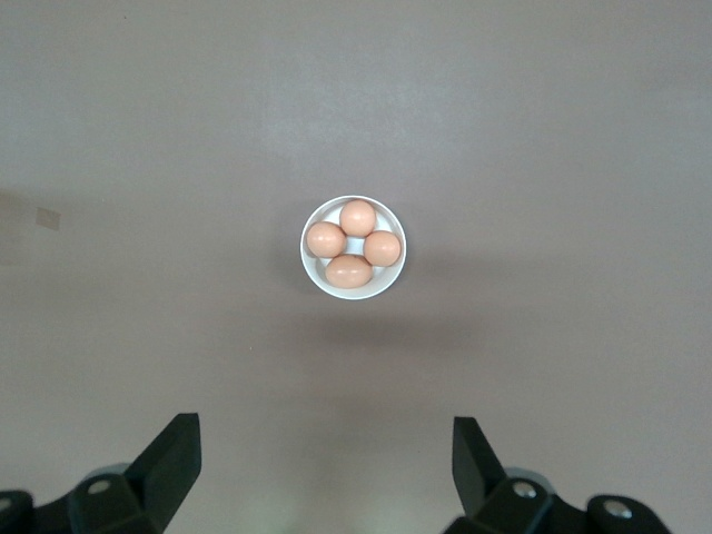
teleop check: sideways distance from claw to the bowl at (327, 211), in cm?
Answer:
Probably 2.2 centimeters to the left.
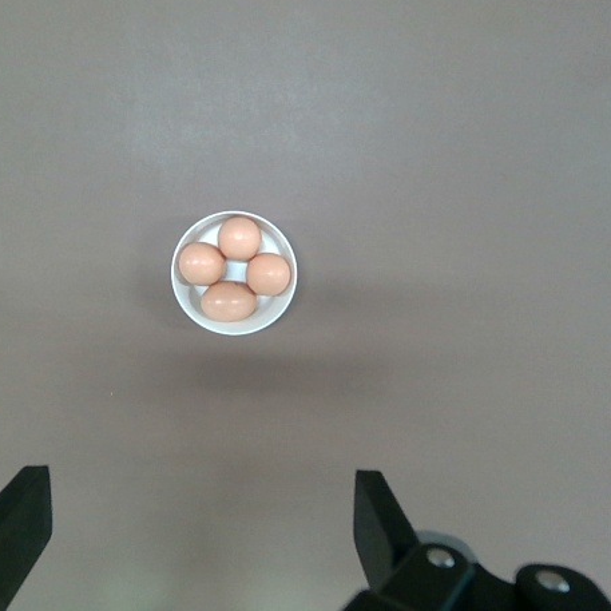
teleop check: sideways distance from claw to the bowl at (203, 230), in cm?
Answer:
Probably 2.2 centimeters to the left.
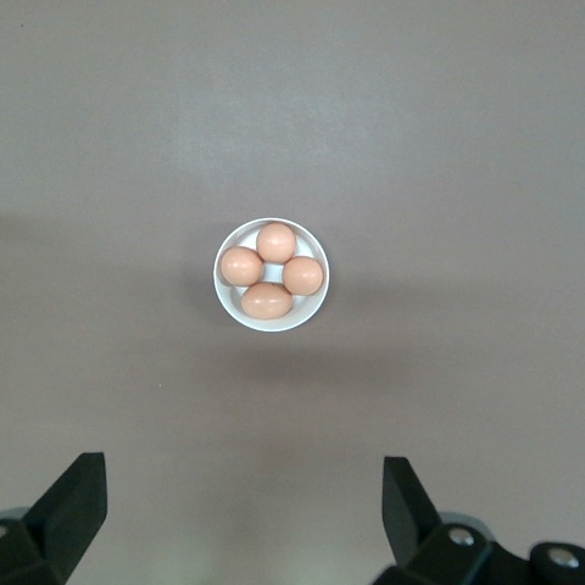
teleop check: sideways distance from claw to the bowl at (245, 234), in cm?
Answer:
Probably 2.2 centimeters to the left.
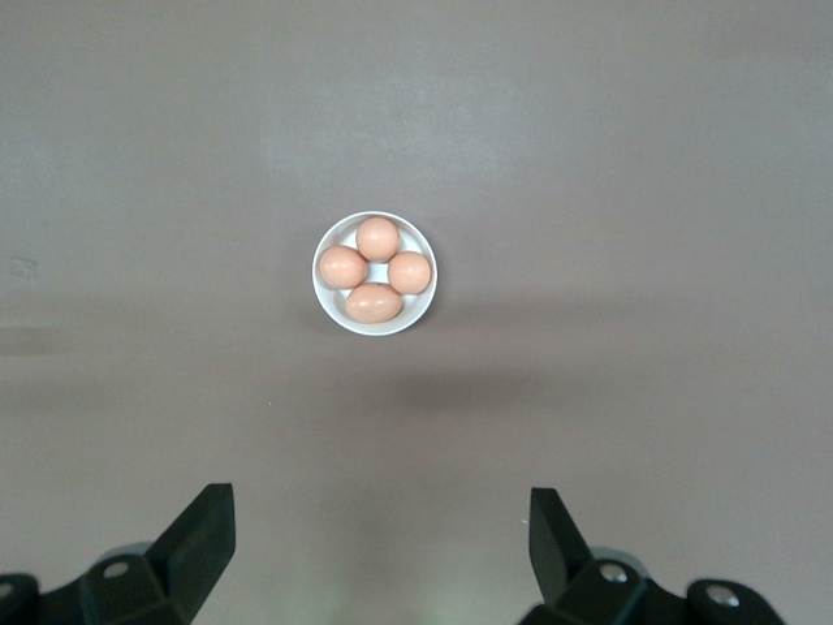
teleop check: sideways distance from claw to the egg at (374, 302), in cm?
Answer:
Probably 3.0 centimeters to the left.
